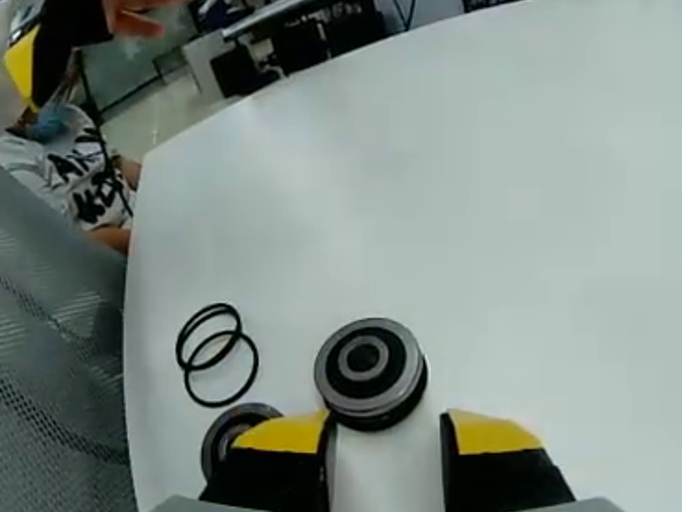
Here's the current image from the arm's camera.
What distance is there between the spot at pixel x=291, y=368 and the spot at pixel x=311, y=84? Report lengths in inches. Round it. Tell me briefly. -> Around 17 in.
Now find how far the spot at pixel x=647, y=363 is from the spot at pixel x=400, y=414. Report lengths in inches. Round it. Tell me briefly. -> Roughly 4 in.
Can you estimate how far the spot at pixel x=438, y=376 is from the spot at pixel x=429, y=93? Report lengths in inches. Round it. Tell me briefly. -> Straight line: 12 in.
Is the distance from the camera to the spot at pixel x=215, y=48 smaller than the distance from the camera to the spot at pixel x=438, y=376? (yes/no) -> No.
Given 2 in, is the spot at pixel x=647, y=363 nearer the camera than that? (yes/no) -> No.
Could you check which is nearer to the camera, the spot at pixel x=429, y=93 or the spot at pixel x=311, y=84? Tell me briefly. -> The spot at pixel x=429, y=93 is closer to the camera.
